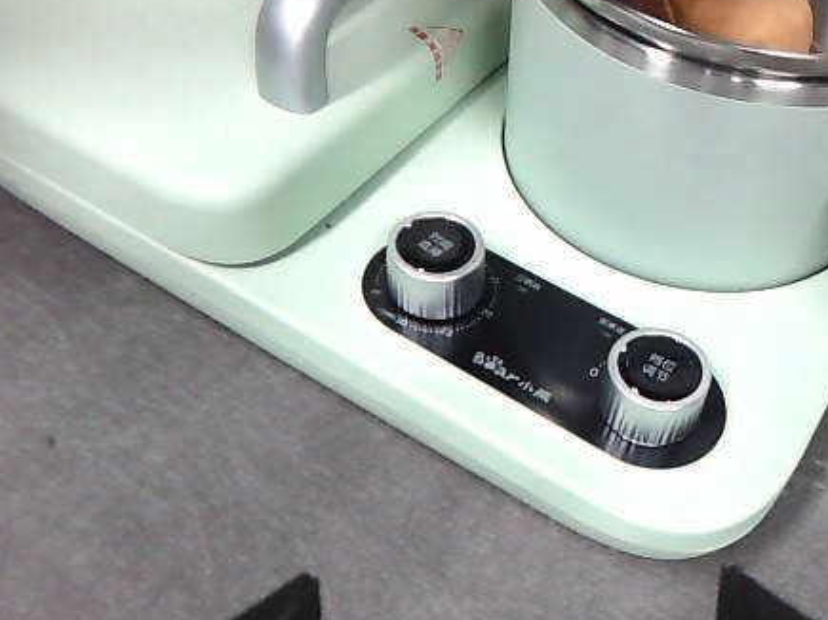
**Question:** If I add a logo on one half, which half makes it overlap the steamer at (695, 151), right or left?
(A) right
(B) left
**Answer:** A

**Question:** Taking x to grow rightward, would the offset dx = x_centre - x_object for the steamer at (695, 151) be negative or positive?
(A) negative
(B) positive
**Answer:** A

